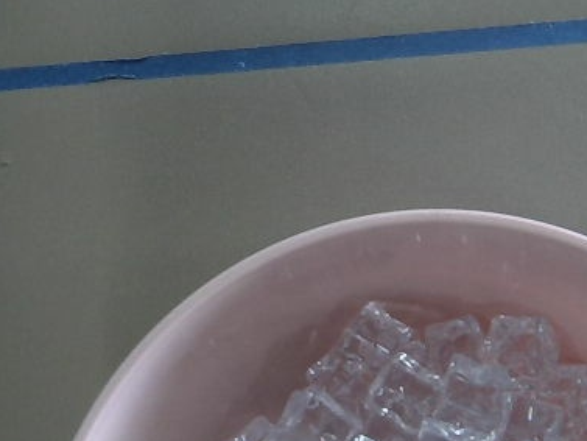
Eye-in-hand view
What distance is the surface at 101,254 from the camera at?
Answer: From the lens, the surface at 101,254 is about 29.9 cm away.
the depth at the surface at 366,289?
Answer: Looking through the camera, the surface at 366,289 is about 22.5 cm away.
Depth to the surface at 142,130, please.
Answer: Along the camera's viewing axis, the surface at 142,130 is 30.9 cm out.
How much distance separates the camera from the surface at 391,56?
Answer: The picture puts the surface at 391,56 at a depth of 30.4 cm.
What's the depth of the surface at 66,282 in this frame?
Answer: Along the camera's viewing axis, the surface at 66,282 is 29.8 cm out.
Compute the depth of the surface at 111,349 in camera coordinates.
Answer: The surface at 111,349 sits 29.0 cm from the camera.
